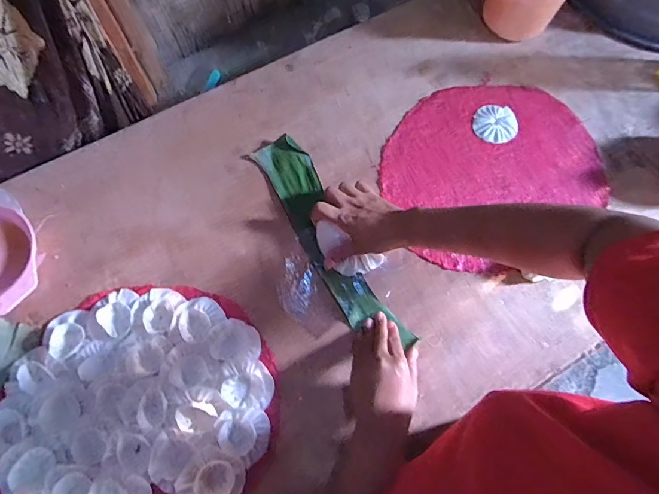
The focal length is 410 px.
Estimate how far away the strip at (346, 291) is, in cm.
59.0
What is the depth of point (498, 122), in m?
0.664
